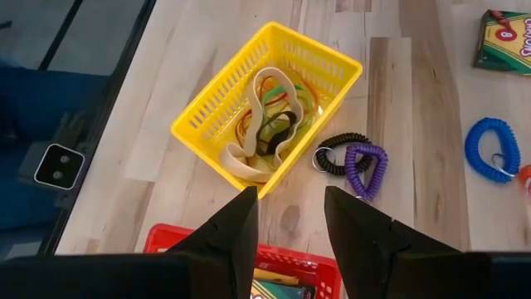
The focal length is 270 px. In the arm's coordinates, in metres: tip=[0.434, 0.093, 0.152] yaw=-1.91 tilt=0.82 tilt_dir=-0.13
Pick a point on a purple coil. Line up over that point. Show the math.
Purple coil: pixel (366, 159)
Where the gripper would land: (318, 240)
Gap right in the image ~ 0.050 m
Gap up in the image ~ 0.071 m
Image right, in the arm's axes = (cos(yaw), sin(yaw)) = (cos(-1.91), sin(-1.91)) = (-0.333, -0.943)
Image up, in the arm's axes = (-sin(yaw), cos(yaw)) = (0.943, -0.333)
Move = gap right * image right + gap up * image up = 0.050 * (-0.333, -0.943) + 0.071 * (0.943, -0.333) = (0.050, -0.071) m
New position = tip + move = (0.434, 0.093) + (0.050, -0.071) = (0.484, 0.022) m
Distance to move = sqrt(0.050**2 + (-0.071)**2) = 0.087 m
Lined up to begin with (within 0.02 m)? 0.087 >= 0.02, so no
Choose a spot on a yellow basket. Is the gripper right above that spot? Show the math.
Yellow basket: pixel (267, 112)
Where the gripper would land: (318, 240)
Gap right in the image ~ -0.044 m
Gap up in the image ~ 0.130 m
Image right, in the arm's axes = (cos(yaw), sin(yaw)) = (cos(-1.91), sin(-1.91)) = (-0.333, -0.943)
Image up, in the arm's axes = (-sin(yaw), cos(yaw)) = (0.943, -0.333)
Move = gap right * image right + gap up * image up = -0.044 * (-0.333, -0.943) + 0.130 * (0.943, -0.333) = (0.137, -0.002) m
New position = tip + move = (0.434, 0.093) + (0.137, -0.002) = (0.571, 0.091) m
Distance to move = sqrt(0.137**2 + (-0.002)**2) = 0.137 m
Lined up (within 0.02 m)? 0.137 >= 0.02, so no
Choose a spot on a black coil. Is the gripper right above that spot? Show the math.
Black coil: pixel (337, 149)
Where the gripper would land: (318, 240)
Gap right in the image ~ 0.025 m
Gap up in the image ~ 0.086 m
Image right, in the arm's axes = (cos(yaw), sin(yaw)) = (cos(-1.91), sin(-1.91)) = (-0.333, -0.943)
Image up, in the arm's axes = (-sin(yaw), cos(yaw)) = (0.943, -0.333)
Move = gap right * image right + gap up * image up = 0.025 * (-0.333, -0.943) + 0.086 * (0.943, -0.333) = (0.073, -0.052) m
New position = tip + move = (0.434, 0.093) + (0.073, -0.052) = (0.507, 0.041) m
Distance to move = sqrt(0.073**2 + (-0.052)**2) = 0.090 m
Lined up (within 0.02 m)? 0.090 >= 0.02, so no
